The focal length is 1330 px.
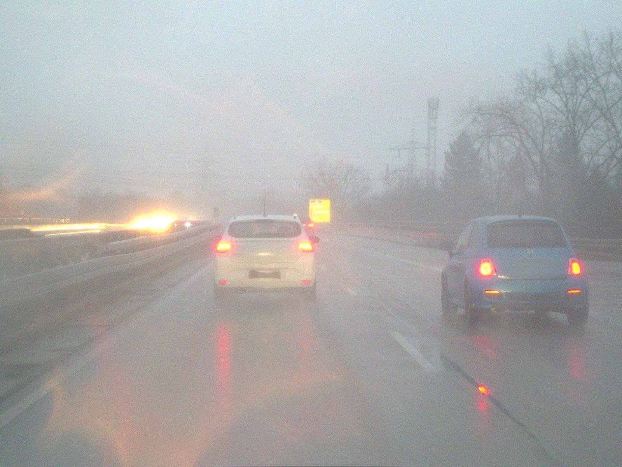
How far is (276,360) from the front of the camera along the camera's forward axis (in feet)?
68.6

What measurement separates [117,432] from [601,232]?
29.6ft

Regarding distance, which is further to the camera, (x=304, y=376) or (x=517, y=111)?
(x=304, y=376)

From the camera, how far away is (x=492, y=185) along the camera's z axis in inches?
660

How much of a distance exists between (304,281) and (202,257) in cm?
166

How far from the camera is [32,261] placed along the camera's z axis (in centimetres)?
1781

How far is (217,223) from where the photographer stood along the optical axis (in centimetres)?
2103

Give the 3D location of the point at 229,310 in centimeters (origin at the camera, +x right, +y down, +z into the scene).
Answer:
(-127, 119, 2086)

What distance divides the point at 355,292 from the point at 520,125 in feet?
17.3

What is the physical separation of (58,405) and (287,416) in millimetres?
10759

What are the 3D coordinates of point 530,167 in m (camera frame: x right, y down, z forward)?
(2.74, -0.82, 16.69)

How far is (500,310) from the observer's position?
54.5 feet

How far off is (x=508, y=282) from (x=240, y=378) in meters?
5.72

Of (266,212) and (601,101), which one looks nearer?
(601,101)

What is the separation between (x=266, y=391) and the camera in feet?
68.5

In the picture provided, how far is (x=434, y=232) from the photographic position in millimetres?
16694

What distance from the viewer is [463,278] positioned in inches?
662

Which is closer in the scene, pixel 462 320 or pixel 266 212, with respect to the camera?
pixel 462 320

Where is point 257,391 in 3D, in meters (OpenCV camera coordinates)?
(-0.83, 2.46, 20.89)

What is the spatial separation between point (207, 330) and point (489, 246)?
5895 millimetres

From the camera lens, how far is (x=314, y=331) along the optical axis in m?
20.9
